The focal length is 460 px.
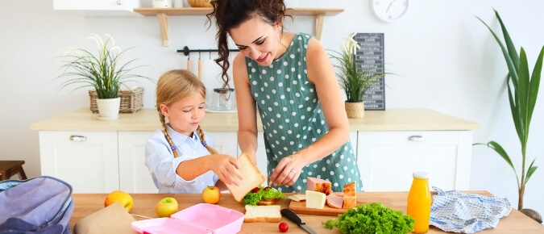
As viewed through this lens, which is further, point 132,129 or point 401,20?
point 401,20

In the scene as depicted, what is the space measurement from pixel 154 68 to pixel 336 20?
128 centimetres

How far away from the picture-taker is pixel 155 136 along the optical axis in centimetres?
178

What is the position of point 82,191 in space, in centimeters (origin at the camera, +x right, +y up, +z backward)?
(-110, -43, -271)

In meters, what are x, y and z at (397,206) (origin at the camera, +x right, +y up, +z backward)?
(0.40, -0.29, -1.48)

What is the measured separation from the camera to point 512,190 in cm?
337

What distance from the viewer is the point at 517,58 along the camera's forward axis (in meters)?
3.00

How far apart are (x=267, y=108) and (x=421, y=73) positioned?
1.77 m

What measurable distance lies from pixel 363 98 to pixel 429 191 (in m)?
1.89

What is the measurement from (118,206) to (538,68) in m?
2.60

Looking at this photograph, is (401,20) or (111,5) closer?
(111,5)

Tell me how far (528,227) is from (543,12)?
7.82 feet

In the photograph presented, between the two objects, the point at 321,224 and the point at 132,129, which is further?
the point at 132,129

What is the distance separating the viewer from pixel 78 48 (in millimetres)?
3135

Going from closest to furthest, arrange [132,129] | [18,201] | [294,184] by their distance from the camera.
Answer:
[18,201]
[294,184]
[132,129]

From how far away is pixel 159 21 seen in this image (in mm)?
3016

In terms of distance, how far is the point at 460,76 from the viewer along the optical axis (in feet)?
10.6

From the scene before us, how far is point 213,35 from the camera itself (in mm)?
3172

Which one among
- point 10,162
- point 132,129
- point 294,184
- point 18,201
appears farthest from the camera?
point 10,162

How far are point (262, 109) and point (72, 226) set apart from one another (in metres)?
0.84

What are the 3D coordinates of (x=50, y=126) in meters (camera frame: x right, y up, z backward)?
(-1.24, -0.05, -2.60)

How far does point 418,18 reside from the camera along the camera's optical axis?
125 inches

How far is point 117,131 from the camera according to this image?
2617mm
